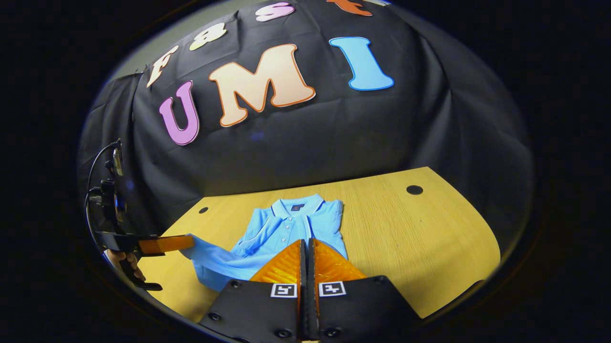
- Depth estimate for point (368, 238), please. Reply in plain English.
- Point (368, 238) has a depth from the camera of 0.283 m.
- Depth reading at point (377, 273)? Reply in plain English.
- Along the camera's viewing axis, point (377, 273) is 0.197 m out.
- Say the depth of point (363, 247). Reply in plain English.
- The z-distance from the camera to point (363, 247) is 0.266 m.
